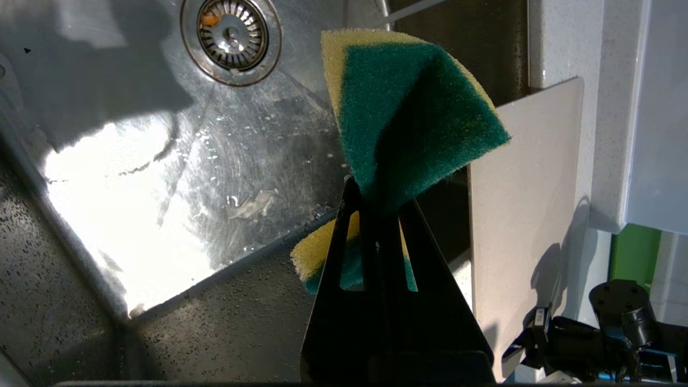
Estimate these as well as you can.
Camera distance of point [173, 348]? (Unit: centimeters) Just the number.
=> 35.2
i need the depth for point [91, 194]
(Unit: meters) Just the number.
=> 0.346
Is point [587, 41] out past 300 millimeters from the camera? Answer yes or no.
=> yes
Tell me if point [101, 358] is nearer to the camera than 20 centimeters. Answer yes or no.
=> no
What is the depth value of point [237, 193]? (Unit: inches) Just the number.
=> 17.2
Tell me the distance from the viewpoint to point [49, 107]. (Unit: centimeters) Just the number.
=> 31.8
